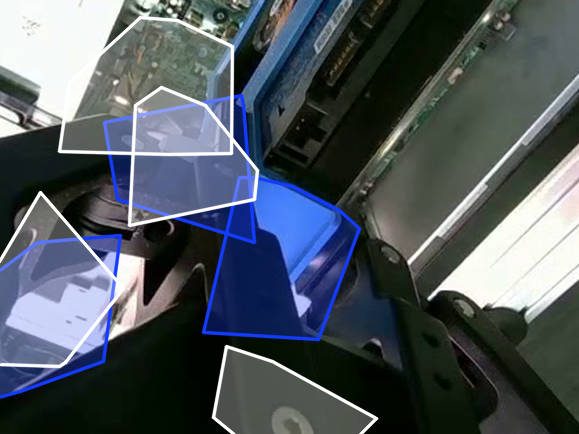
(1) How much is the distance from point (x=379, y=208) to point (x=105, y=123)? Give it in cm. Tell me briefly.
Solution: Somewhere around 39.2cm.
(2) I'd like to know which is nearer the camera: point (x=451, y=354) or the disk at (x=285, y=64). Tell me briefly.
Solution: Point (x=451, y=354), I think.
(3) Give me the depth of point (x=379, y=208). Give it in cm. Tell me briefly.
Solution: Depth: 48.1cm.
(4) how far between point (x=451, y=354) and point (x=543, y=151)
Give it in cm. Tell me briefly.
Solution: 26.2cm or so.
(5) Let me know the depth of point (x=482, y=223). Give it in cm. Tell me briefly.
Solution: It's 35.1cm away.
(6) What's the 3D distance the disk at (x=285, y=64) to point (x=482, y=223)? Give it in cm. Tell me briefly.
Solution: Close to 23.6cm.
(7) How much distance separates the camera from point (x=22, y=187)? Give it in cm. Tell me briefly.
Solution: Maybe 8.0cm.
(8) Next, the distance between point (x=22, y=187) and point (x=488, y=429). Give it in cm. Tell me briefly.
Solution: Around 9.6cm.
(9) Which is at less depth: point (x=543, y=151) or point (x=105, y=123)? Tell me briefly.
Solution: Point (x=105, y=123) is closest.
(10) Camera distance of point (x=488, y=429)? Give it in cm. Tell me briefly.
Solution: It's 11.1cm away.
